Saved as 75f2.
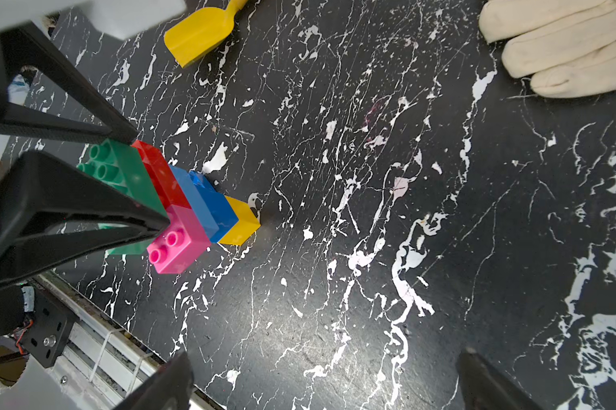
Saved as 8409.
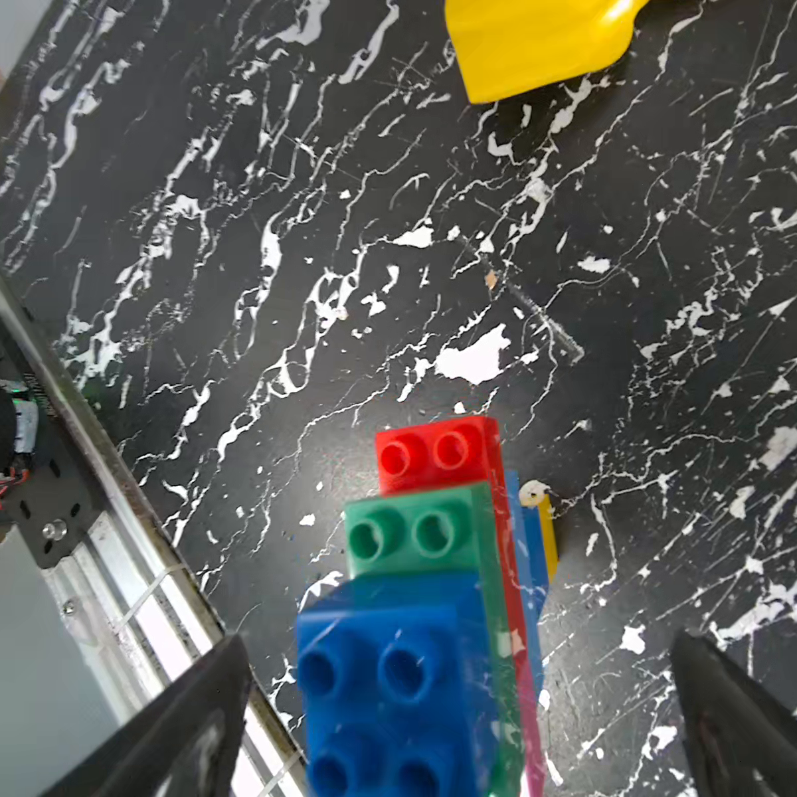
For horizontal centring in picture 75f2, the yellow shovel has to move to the right.
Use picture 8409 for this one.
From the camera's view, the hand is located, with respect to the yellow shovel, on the left.
